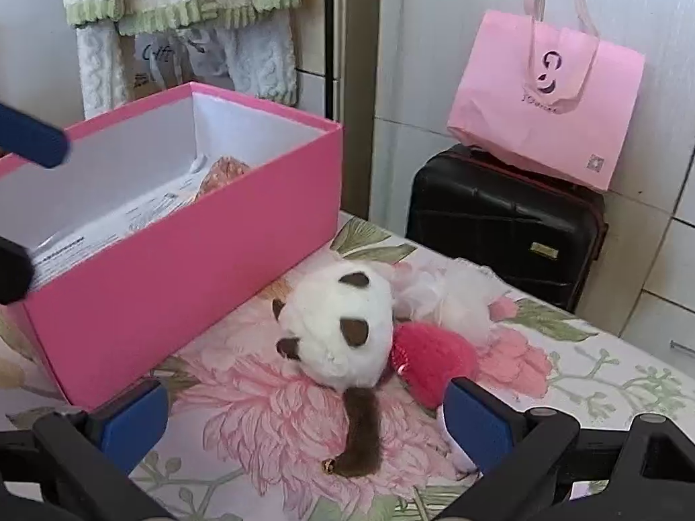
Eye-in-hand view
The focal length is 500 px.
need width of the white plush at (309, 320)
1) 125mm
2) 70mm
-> 2)
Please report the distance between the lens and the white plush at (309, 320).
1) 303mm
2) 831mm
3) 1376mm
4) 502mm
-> 1)
